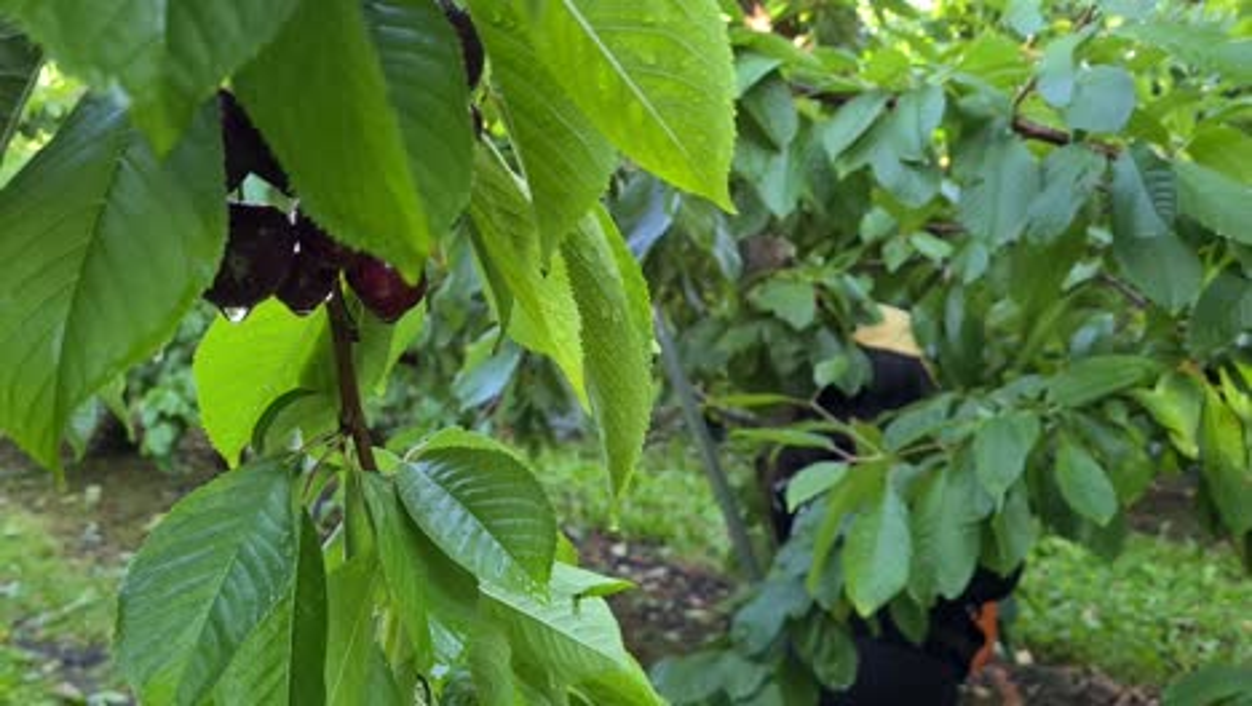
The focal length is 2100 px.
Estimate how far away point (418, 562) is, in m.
0.523
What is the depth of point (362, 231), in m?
0.428
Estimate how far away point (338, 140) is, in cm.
42.6
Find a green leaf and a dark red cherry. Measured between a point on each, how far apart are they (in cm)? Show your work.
Green leaf: at (613, 340), depth ≈ 54.6 cm
Dark red cherry: at (252, 258), depth ≈ 50.1 cm
Difference in the image plane ≈ 8.8 cm
Depth difference = 54.6 - 50.1 = 4.5 cm
Distance = √(difference in the image plane² + depth difference²) = √(8.8² + 4.5²) = 9.9 cm
